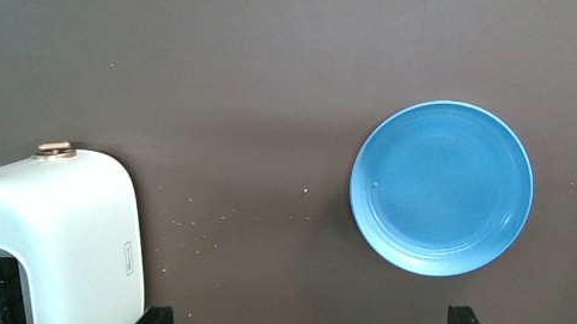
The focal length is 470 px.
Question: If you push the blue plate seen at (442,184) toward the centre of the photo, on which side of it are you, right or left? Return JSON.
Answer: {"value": "right"}

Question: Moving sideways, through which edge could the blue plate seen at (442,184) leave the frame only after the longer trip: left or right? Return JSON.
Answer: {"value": "left"}

